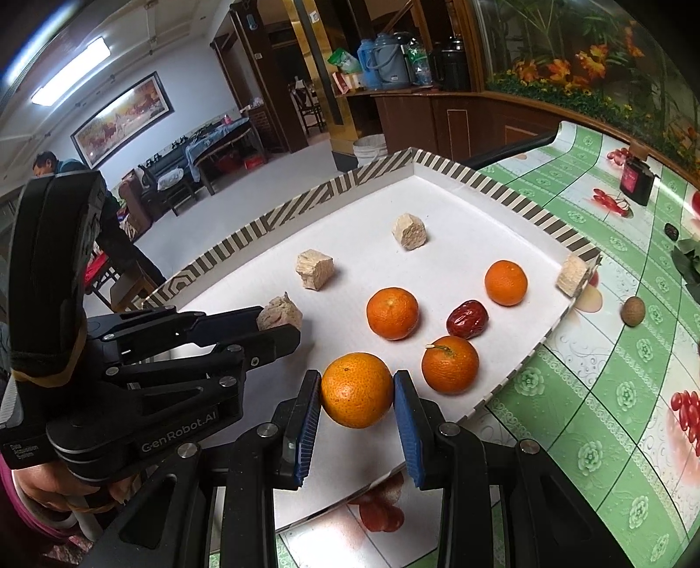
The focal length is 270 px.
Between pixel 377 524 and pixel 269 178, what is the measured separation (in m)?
3.10

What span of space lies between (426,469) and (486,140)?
58.10 inches

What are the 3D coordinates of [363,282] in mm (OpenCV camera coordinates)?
(9, -21, 202)

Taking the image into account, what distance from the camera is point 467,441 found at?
68 millimetres

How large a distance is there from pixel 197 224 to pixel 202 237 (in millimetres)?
400

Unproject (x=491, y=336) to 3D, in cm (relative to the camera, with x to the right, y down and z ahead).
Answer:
(8.8, 1.6, 15.4)

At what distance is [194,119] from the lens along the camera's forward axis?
3012 mm

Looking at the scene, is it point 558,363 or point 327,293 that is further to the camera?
point 327,293

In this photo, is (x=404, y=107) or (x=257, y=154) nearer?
(x=404, y=107)

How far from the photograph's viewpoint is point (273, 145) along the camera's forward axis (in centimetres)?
313.1

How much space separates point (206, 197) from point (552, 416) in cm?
382.1

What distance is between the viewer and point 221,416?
0.09 metres

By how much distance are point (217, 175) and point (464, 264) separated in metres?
3.94

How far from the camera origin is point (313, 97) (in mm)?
3112

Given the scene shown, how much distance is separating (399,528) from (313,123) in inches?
181.31

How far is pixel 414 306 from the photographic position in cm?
15.6

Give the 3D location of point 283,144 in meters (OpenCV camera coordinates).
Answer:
(-0.918, -2.236, 3.034)

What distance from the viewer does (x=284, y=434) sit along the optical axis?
0.07m

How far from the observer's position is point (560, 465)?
97 millimetres

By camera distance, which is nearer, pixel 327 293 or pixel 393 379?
pixel 393 379

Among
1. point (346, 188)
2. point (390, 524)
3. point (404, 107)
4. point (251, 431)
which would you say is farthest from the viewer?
point (404, 107)

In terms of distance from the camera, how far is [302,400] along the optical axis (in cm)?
9.3

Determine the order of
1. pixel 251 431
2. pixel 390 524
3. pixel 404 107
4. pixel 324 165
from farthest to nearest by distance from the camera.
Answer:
1. pixel 324 165
2. pixel 404 107
3. pixel 390 524
4. pixel 251 431
